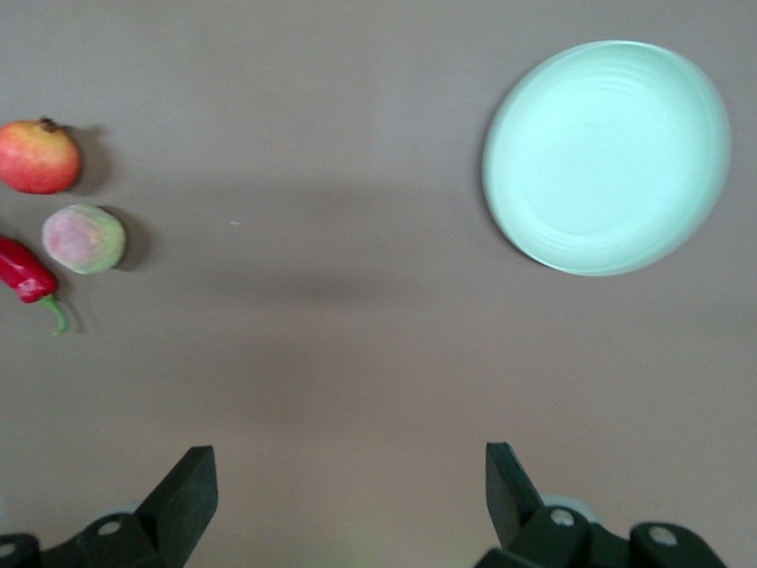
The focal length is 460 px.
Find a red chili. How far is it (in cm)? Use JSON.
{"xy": [21, 271], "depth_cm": 54.1}
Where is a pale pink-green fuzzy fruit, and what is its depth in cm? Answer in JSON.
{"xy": [83, 237], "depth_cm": 48.9}
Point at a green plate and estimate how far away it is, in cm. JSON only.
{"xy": [608, 148], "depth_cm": 46.6}
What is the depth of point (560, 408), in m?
0.553
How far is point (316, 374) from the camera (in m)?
0.572
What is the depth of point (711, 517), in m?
0.573
